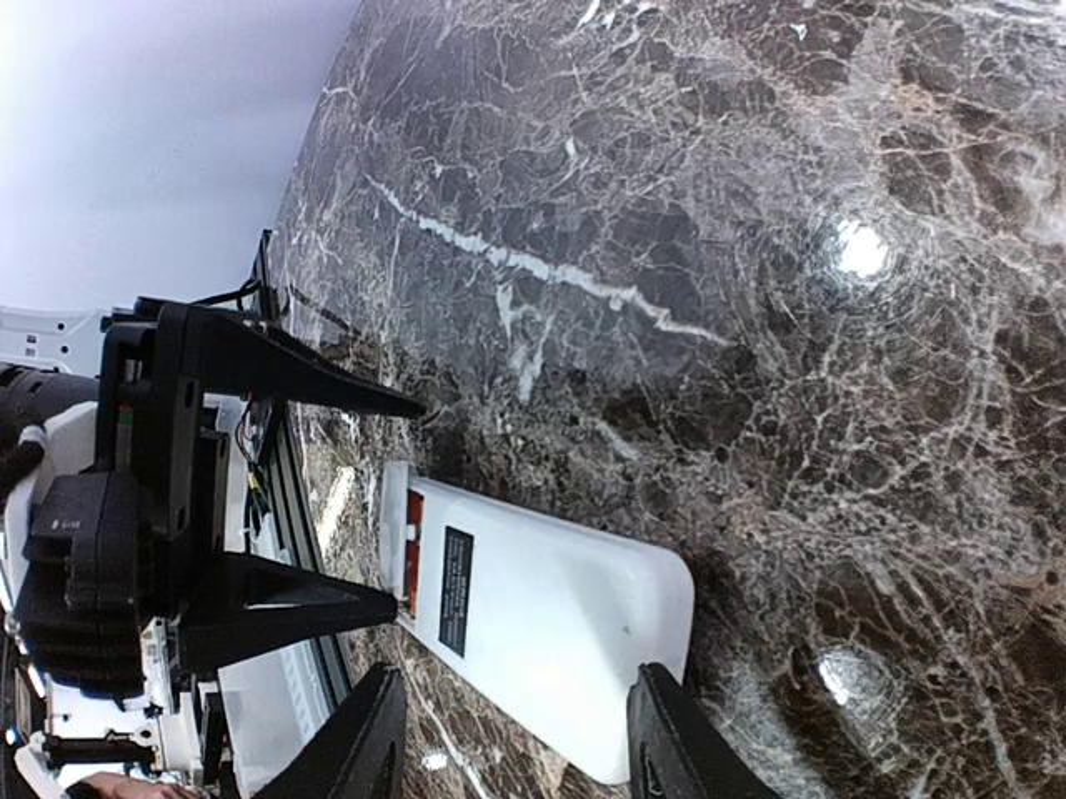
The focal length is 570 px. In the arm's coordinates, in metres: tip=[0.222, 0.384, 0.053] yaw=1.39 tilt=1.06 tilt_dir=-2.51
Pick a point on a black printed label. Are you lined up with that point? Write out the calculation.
Black printed label: at (457, 541)
Going straight down, the gripper lands at: (608, 667)
Offset right in the image ~ -0.062 m
Offset up in the image ~ 0.024 m
Image right, in the arm's axes = (cos(yaw), sin(yaw)) = (cos(1.39), sin(1.39)) = (0.180, 0.984)
Image up, in the arm's axes = (-sin(yaw), cos(yaw)) = (-0.984, 0.180)
Move = offset right * image right + offset up * image up = -0.062 * (0.180, 0.984) + 0.024 * (-0.984, 0.180) = (-0.035, -0.057) m
New position = tip + move = (0.222, 0.384) + (-0.035, -0.057) = (0.187, 0.327) m
Distance to move = sqrt((-0.035)**2 + (-0.057)**2) = 0.067 m
Lined up (within 0.02 m)? 0.067 >= 0.02, so no
